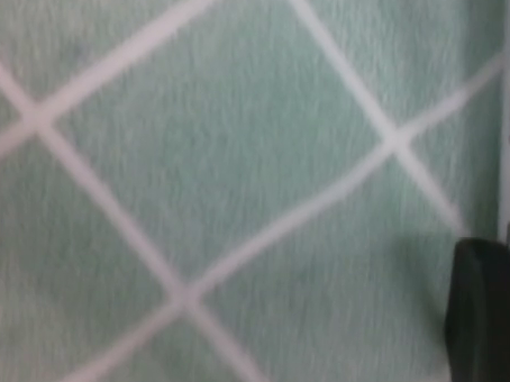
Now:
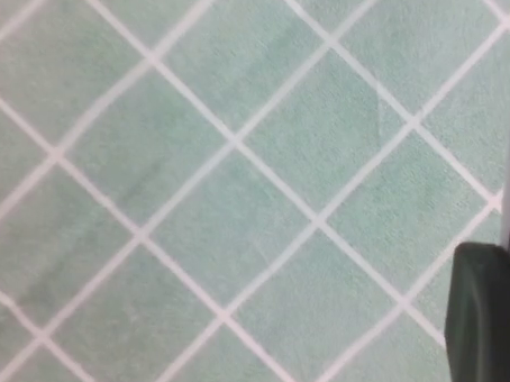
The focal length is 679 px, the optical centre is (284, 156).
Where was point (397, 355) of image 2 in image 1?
out of view
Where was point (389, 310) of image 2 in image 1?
out of view
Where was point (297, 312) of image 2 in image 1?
out of view
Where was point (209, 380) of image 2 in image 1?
out of view
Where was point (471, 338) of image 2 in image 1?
on the gripper
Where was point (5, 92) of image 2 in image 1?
out of view
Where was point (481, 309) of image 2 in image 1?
on the gripper
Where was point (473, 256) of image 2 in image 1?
on the gripper
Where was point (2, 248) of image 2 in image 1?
out of view
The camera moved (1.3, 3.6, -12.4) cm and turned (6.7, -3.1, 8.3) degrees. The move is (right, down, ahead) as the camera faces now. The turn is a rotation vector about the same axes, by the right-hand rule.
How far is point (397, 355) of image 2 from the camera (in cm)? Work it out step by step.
In image 1: out of view, so can't triangulate
Depth ≈ 23.0 cm
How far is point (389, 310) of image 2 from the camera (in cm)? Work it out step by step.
In image 1: out of view, so can't triangulate
Depth ≈ 23.1 cm
